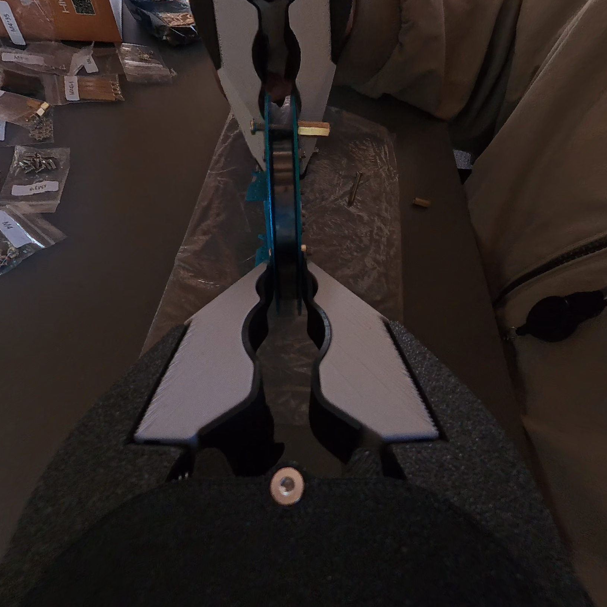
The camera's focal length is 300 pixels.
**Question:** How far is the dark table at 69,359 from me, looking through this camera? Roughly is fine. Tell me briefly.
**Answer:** 176 mm from the camera.

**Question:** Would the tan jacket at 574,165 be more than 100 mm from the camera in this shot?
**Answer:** Yes

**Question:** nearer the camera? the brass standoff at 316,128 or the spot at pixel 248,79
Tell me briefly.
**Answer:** the brass standoff at 316,128

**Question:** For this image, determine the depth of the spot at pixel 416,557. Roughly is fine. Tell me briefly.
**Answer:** 46 mm, roughly.

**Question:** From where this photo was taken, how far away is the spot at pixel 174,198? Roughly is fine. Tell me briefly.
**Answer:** 233 mm, roughly.

